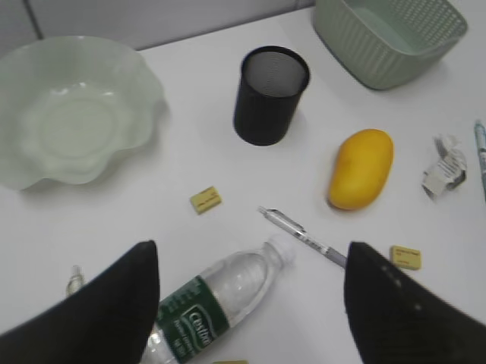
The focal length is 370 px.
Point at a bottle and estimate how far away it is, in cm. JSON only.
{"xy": [221, 303], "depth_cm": 34.2}
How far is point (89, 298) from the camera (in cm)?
8.4
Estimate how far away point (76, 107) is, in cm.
48.5
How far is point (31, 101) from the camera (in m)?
0.47
